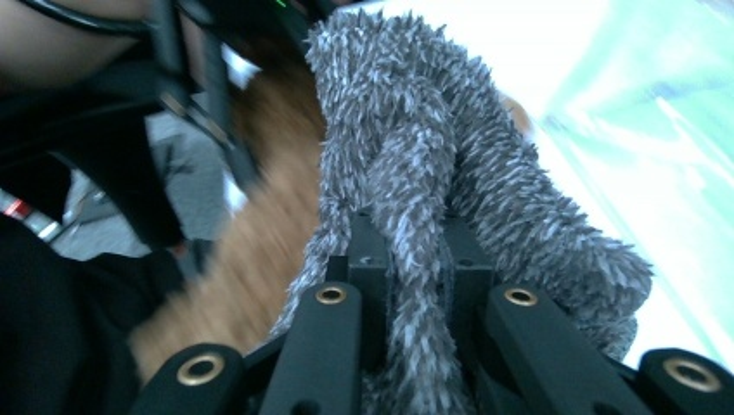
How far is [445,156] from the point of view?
0.305 ft

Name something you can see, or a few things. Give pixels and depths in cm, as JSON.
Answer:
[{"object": "grey cloth", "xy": [416, 173], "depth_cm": 8.8}]

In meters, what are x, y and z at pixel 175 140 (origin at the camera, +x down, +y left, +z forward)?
(-0.259, 0.743, 1.457)

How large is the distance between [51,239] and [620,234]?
152.8 cm

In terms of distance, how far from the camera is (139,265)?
16.10 inches

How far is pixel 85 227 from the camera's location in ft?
4.07

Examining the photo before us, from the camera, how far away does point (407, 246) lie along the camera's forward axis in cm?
8.0

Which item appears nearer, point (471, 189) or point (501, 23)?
point (471, 189)

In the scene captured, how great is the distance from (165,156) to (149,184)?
1049 millimetres

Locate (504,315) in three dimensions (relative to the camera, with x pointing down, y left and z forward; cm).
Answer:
(1.8, -2.3, 6.3)

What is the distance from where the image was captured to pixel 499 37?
1.330 feet

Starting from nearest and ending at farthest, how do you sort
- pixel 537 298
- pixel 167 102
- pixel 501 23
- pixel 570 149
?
pixel 537 298, pixel 167 102, pixel 570 149, pixel 501 23

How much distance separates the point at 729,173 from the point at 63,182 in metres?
1.43

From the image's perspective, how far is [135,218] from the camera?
503 millimetres

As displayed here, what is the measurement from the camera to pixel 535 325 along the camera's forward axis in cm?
6.1

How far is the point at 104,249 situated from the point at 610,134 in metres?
1.36

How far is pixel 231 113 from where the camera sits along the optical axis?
190 millimetres

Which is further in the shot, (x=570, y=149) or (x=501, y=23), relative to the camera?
(x=501, y=23)
